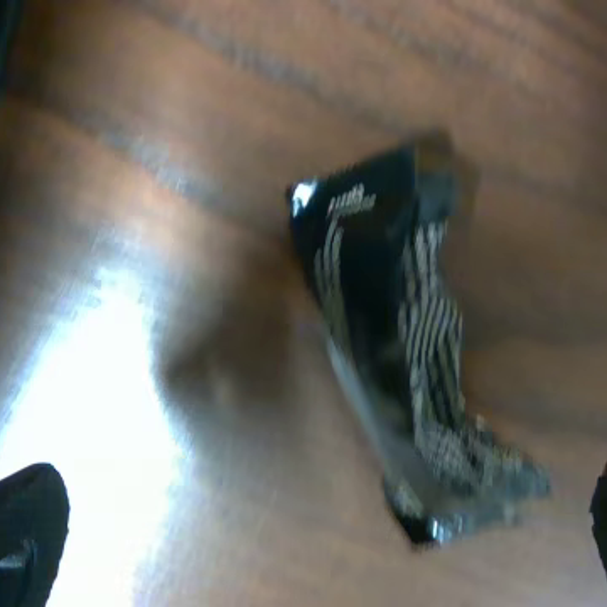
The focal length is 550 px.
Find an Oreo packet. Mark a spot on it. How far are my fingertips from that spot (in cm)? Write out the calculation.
Where the fingertips would meet: pixel (324, 502), depth ≈ 9.5 cm
Oreo packet: pixel (370, 211), depth ≈ 10.3 cm
Ahead = object depth - fingertip depth = 10.3 - 9.5 = 0.8 cm
Right of the fingertips ≈ 0.9 cm
Down from the fingertips ≈ -5.2 cm
Distance = √(ahead² + right² + down²) = √(0.8² + 0.9² + (-5.2)²) = 5.3 cm
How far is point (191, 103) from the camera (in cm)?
11.3
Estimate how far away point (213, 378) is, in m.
0.124
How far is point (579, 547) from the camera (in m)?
0.138
